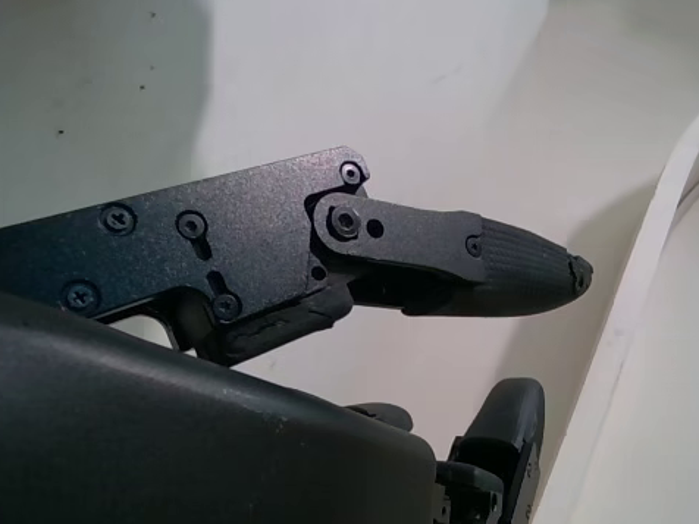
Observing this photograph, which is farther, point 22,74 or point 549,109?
point 549,109

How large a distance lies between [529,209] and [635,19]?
1.885 feet

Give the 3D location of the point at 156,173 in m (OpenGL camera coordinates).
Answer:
(-0.102, 0.046, -0.316)

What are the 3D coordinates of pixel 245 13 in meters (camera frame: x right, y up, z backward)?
(-0.058, 0.140, -0.338)

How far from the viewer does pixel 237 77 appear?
0.348 metres

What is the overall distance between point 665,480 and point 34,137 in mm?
818

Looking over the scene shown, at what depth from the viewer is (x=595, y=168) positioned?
1.081 meters

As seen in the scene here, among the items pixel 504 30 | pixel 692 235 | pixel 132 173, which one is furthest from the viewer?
pixel 692 235

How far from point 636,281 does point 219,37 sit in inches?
23.56

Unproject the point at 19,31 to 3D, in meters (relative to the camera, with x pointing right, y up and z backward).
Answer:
(-0.126, 0.088, -0.235)

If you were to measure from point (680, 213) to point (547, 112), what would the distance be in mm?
340

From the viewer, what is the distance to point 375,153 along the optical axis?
0.544 m

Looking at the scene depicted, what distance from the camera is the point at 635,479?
2.443 ft

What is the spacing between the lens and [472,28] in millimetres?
659

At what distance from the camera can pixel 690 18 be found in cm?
124.9

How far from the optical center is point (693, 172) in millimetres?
973

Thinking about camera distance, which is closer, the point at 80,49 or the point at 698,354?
the point at 80,49

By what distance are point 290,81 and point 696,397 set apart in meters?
0.745

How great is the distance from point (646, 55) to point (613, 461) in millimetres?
891

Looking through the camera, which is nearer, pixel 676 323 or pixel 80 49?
pixel 80 49

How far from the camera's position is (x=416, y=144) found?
626 millimetres

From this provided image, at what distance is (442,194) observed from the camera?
29.65 inches

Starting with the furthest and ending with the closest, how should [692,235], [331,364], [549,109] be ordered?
[549,109], [692,235], [331,364]
